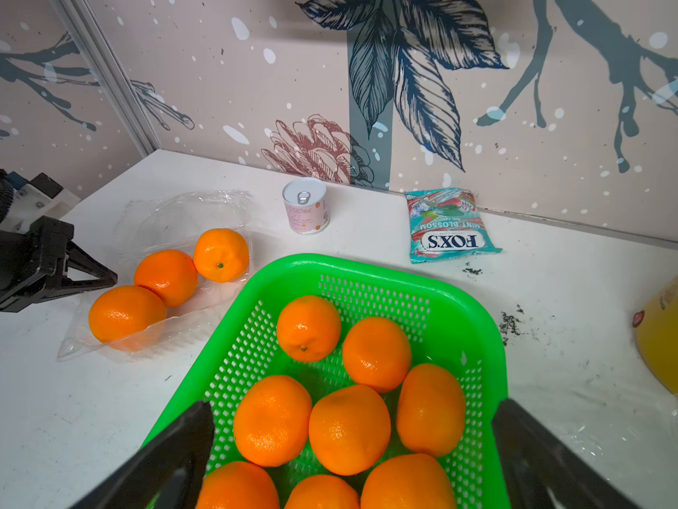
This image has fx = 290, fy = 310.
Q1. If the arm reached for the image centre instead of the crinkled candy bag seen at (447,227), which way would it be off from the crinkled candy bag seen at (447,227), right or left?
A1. left

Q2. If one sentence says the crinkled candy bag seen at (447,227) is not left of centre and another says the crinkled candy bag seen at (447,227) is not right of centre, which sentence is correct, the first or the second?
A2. the first

